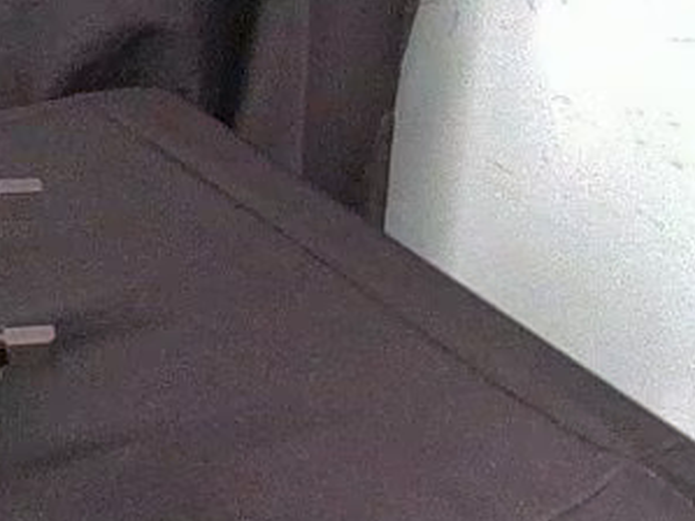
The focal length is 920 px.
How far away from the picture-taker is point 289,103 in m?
0.879

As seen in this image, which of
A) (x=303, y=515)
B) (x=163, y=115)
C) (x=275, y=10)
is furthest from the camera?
(x=275, y=10)

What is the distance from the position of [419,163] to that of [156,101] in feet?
1.077

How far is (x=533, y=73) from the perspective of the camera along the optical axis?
853 mm

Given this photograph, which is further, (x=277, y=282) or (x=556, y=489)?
(x=277, y=282)

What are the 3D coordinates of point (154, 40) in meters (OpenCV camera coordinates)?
(-0.170, -0.191, 0.811)

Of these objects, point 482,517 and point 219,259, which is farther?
point 219,259

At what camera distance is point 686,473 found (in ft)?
1.402

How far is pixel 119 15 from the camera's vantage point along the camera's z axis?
79.0 centimetres

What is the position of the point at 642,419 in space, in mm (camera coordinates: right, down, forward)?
(143, 79, 459)

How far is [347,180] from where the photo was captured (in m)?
0.859

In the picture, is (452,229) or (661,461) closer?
(661,461)

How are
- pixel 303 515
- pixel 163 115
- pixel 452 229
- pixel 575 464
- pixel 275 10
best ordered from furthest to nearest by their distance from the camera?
pixel 452 229, pixel 275 10, pixel 163 115, pixel 575 464, pixel 303 515

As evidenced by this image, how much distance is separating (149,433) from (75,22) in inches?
18.64

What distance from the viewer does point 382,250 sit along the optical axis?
1.955 feet

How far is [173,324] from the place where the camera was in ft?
1.693

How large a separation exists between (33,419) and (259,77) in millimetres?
503

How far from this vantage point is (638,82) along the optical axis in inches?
29.99

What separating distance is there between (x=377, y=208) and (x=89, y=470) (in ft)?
1.585

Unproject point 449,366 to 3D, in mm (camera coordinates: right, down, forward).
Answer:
(53, 57, 493)

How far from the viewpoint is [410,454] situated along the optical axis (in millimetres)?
431

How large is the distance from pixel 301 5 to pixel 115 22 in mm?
164

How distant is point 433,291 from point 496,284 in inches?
16.36
